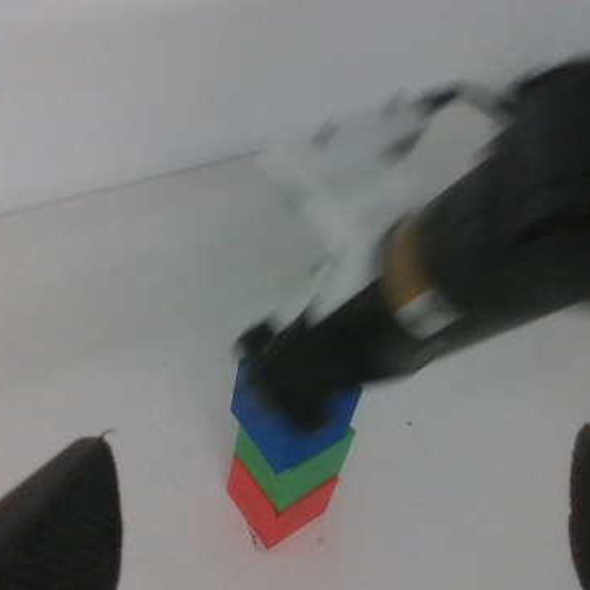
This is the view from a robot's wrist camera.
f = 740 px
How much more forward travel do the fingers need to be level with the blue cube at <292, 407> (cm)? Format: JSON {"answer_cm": 21.9}
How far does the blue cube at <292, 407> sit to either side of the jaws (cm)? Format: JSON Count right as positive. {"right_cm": -1.8}
